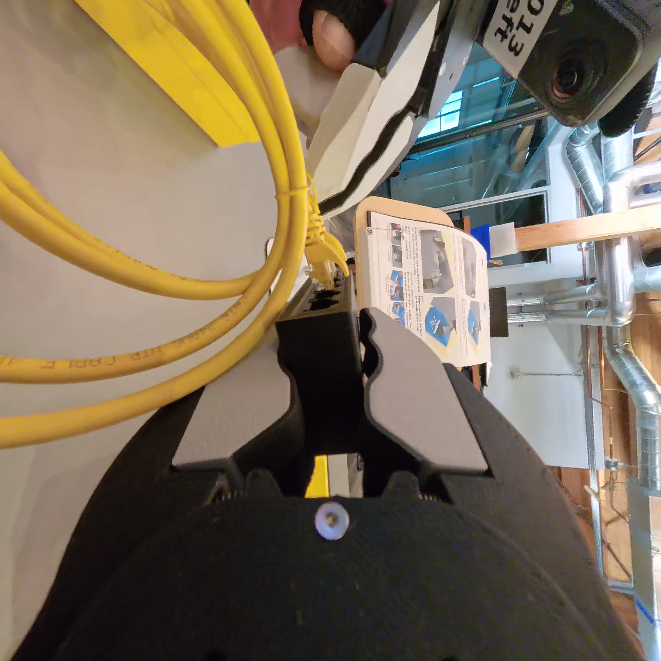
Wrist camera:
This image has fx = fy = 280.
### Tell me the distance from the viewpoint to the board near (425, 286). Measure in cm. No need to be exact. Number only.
53

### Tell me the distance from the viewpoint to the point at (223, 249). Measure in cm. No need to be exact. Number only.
39

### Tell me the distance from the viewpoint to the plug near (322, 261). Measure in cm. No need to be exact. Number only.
11

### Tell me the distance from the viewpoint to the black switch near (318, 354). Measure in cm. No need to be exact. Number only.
9

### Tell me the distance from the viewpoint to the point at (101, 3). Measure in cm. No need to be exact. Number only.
23

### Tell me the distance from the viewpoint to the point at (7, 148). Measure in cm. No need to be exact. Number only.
19

